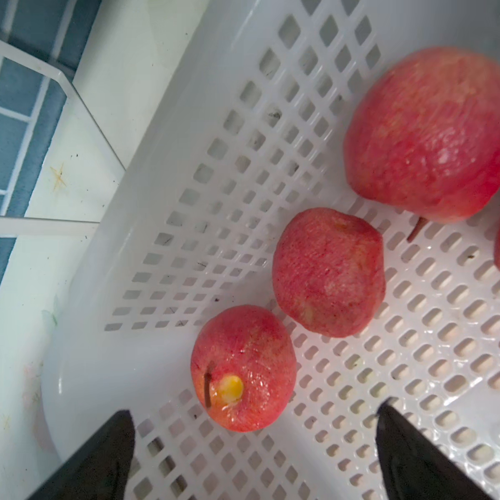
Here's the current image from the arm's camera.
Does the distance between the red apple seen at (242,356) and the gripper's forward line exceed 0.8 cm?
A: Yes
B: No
A
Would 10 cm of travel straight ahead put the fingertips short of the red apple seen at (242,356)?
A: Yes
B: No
B
